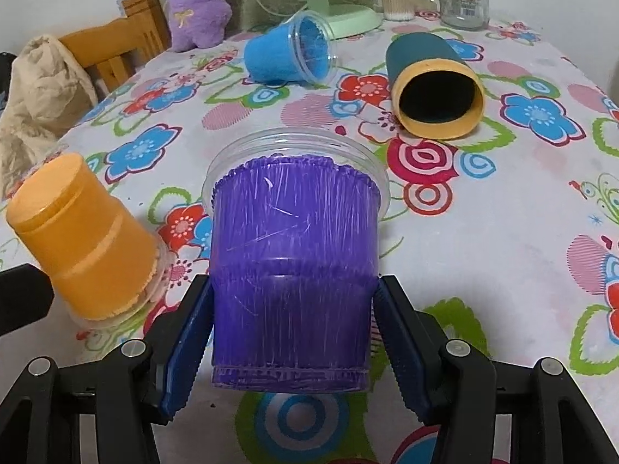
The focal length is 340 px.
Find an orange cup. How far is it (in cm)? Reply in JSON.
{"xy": [96, 253], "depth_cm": 13.8}
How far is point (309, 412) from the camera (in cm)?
11.3
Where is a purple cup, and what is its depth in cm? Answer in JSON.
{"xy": [296, 211], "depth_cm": 10.0}
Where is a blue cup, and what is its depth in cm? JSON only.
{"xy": [296, 52], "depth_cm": 29.1}
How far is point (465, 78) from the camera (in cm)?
21.6
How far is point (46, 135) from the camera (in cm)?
64.4
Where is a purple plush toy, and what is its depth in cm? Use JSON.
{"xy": [199, 12], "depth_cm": 51.9}
